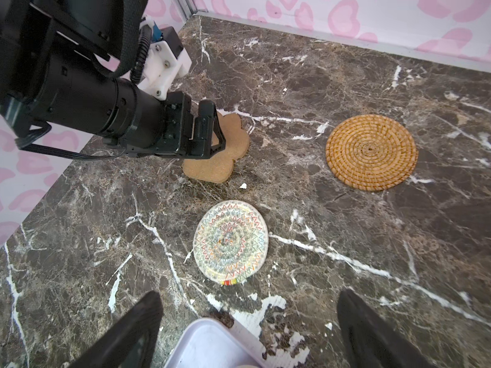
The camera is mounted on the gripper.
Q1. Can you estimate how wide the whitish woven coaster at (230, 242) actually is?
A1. ~107 mm

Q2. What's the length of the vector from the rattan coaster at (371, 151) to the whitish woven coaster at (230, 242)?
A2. ~218 mm

